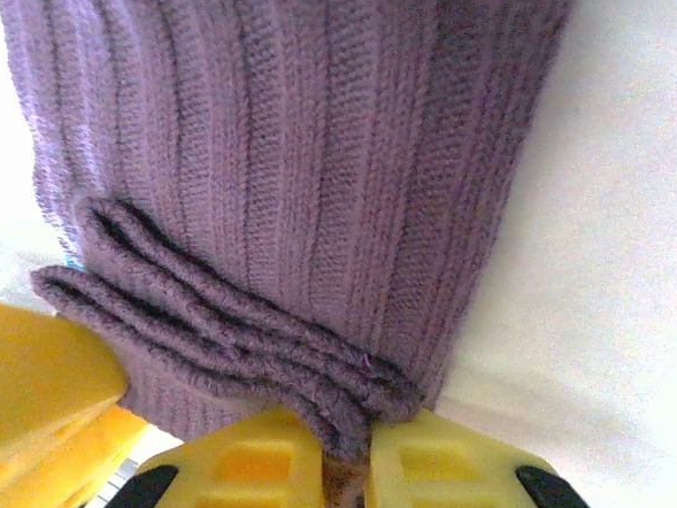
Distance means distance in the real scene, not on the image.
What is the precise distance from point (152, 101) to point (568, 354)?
0.252 feet

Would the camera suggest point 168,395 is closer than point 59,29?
No

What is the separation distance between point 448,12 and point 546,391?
2.46 inches

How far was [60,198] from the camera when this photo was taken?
0.283 ft

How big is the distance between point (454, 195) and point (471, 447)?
3.9 cm

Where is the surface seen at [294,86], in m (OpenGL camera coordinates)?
(-0.006, 0.023, -0.061)

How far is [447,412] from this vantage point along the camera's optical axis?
9.1cm

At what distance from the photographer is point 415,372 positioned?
7.8 centimetres

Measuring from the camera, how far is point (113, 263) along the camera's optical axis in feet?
0.281

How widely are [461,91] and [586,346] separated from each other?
4.4 cm

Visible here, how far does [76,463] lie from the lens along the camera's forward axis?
112mm

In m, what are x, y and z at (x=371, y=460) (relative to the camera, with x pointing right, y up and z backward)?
(0.005, -0.030, -0.066)

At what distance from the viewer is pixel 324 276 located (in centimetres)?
7.2

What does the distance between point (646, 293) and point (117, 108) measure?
0.085 metres

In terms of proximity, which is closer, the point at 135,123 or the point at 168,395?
the point at 135,123

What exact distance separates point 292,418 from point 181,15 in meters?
0.065

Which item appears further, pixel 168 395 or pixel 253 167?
pixel 168 395

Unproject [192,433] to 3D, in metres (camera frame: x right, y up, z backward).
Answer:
(-0.031, -0.039, -0.096)

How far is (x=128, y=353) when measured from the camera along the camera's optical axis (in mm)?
92

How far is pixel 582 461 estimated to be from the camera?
0.083 m

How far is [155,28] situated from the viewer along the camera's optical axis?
0.064 m
